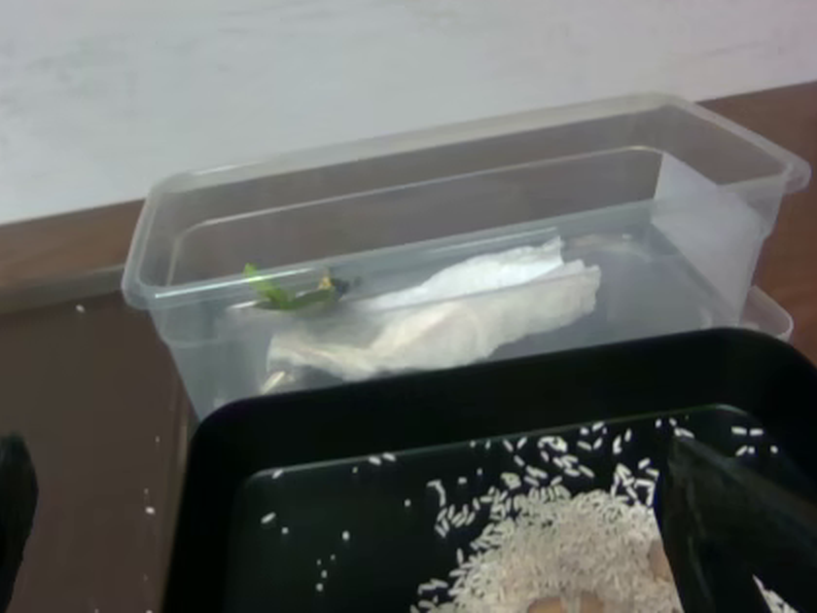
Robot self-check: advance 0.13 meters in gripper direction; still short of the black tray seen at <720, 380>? yes
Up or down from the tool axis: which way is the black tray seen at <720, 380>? down
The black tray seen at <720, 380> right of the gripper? yes
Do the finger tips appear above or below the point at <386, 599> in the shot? above
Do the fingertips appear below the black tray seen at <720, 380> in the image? yes
